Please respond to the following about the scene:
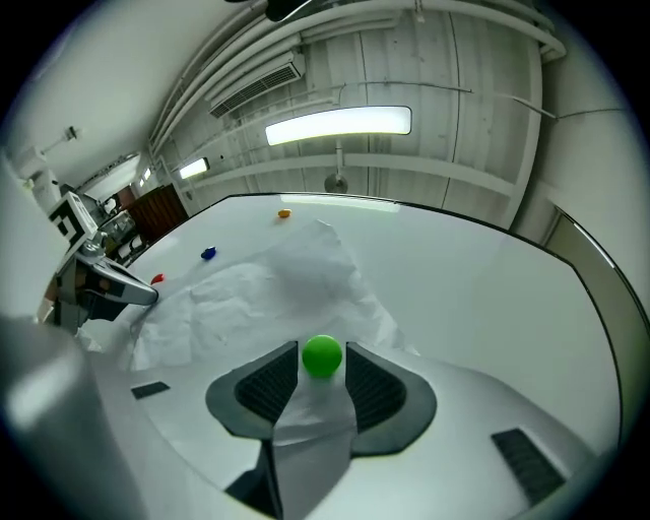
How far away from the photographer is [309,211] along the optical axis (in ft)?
1.041

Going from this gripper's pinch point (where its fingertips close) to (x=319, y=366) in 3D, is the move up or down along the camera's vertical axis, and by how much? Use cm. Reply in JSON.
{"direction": "down", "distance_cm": 2.0}

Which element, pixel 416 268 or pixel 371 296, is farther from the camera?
pixel 416 268

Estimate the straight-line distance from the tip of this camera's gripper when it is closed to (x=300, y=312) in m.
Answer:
0.038

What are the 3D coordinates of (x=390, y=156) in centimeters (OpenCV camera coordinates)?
(52.9, -83.4, 102.2)

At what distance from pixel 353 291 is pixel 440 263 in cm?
12.4

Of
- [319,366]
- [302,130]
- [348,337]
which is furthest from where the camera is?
[302,130]

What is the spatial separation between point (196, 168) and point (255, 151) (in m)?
1.352

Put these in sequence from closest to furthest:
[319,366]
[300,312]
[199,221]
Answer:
[319,366]
[300,312]
[199,221]

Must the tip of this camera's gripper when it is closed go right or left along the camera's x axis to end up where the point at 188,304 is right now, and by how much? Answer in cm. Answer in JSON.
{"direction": "left", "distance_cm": 16.4}

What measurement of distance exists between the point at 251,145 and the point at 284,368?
223.2cm

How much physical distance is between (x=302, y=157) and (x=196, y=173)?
2.114 m

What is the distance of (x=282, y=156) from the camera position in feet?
4.825

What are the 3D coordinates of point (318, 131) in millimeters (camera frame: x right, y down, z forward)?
(-40, -1014, 981)

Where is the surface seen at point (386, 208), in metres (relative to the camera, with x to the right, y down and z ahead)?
(0.133, -0.114, 0.303)

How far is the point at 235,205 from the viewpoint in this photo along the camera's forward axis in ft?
1.438

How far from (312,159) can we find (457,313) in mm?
1627

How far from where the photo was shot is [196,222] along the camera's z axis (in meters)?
0.388

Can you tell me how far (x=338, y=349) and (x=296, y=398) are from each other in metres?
0.047

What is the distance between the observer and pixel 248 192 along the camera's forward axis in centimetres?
200.4

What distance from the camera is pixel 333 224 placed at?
0.862ft

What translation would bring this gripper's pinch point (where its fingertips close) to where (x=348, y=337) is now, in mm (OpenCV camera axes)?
(28, 9, 12)

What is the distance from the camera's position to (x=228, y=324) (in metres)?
0.133

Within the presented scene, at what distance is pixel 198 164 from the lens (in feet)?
5.915

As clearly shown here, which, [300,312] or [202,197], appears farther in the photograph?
[202,197]

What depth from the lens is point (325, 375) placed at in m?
0.096

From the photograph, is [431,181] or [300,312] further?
[431,181]
